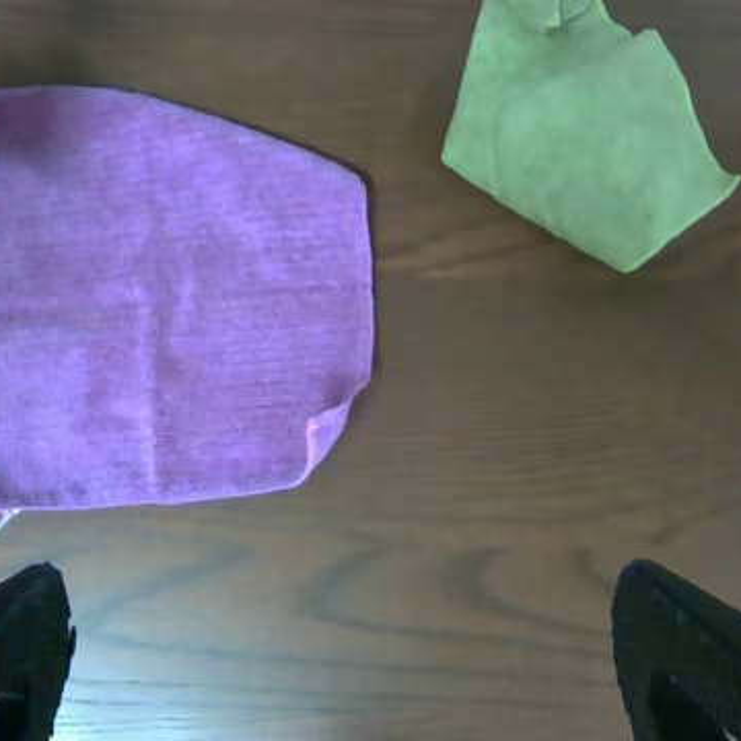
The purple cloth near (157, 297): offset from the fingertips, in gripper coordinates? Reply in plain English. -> The fingertips will meet the purple cloth near (157, 297) after a gripper-frame move of 12.0 cm to the left, 7.3 cm down and 35.7 cm forward.
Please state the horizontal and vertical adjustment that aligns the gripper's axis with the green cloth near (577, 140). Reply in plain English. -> The horizontal and vertical correction to target the green cloth near (577, 140) is 16.2 cm to the right and 2.4 cm up.
